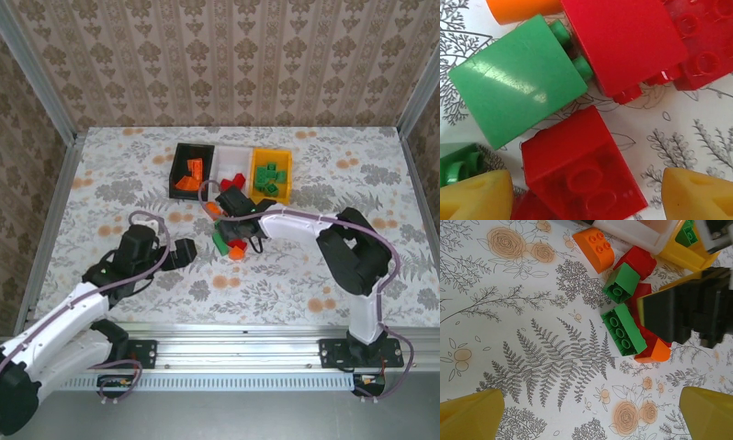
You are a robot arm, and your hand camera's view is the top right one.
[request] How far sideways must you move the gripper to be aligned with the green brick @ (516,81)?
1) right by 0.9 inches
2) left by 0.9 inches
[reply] 2)
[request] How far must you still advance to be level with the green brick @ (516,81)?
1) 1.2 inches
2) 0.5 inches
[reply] 2)
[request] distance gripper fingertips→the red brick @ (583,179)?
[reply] 0.2 inches
